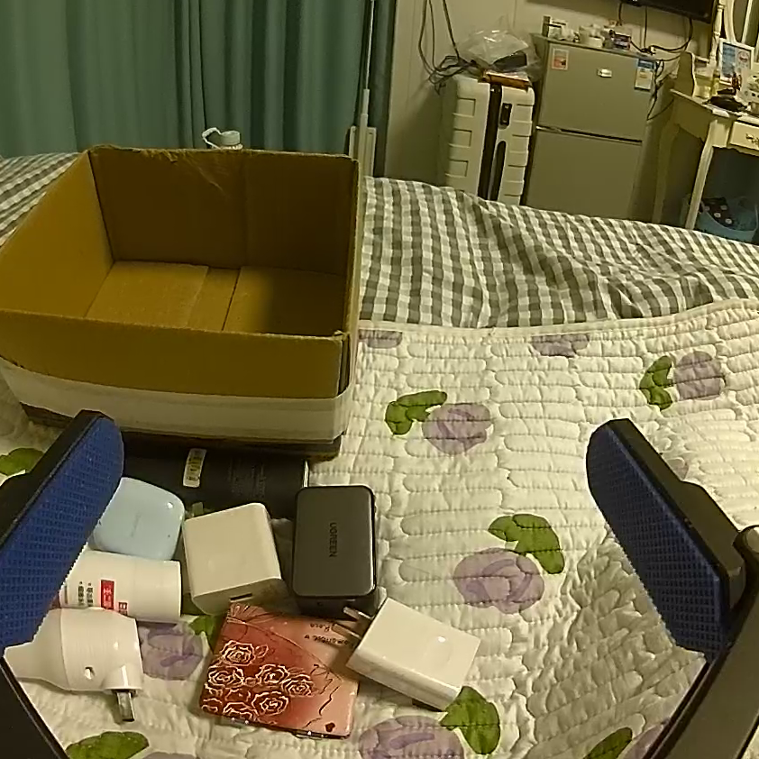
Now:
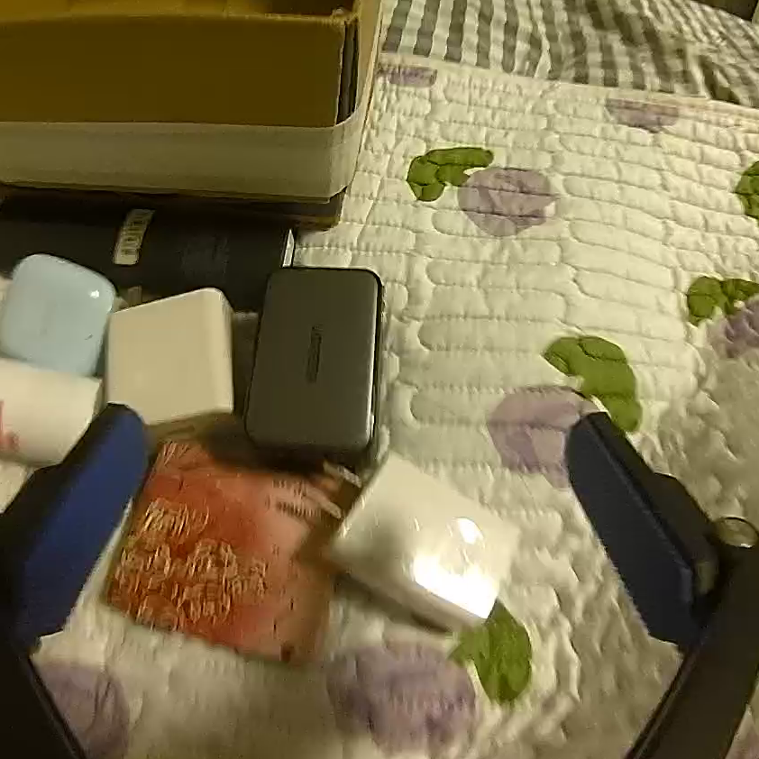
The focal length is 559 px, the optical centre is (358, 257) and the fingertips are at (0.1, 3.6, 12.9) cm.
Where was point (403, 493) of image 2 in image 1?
[399, 622]
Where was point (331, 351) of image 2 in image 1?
[343, 537]
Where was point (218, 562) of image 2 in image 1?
[277, 676]
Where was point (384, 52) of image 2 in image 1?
[362, 321]
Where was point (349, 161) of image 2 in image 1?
[345, 414]
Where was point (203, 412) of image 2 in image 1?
[260, 581]
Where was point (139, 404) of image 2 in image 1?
[213, 579]
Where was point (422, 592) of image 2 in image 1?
[419, 683]
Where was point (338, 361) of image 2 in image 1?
[349, 543]
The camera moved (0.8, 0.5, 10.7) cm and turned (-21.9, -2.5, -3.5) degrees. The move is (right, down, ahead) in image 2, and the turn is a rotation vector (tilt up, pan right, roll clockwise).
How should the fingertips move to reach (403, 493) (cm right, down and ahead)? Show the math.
In image 1: (399, 622)
Lens distortion: too large to triangulate
Depth by eye ≈ 15.5 cm
Right of the camera ≈ 1.3 cm
Down from the camera ≈ 7.0 cm
From the fingertips = (right, down, depth) − fingertips = (1.3, 7.0, 15.5) − (0.1, 3.6, 12.9) = (1.2, 3.4, 2.6) cm
Would the fingertips close on that exact spot? no
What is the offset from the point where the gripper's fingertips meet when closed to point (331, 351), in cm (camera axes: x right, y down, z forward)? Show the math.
In image 1: (343, 537)
Lens distortion: too large to triangulate
Depth by eye ≈ 17.9 cm
Right of the camera = (x − centre x) × depth ÷ focal length = (331 − 358) × 17.9 ÷ 559 = -0.9 cm
Down from the camera = (y − centre y) × depth ÷ focal length = (351 − 257) × 17.9 ÷ 559 = 3.0 cm
From the fingertips = (right, down, depth) − fingertips = (-0.9, 3.0, 17.9) − (0.1, 3.6, 12.9) = (-1.0, -0.6, 5.0) cm
Would the fingertips close on that exact spot? no
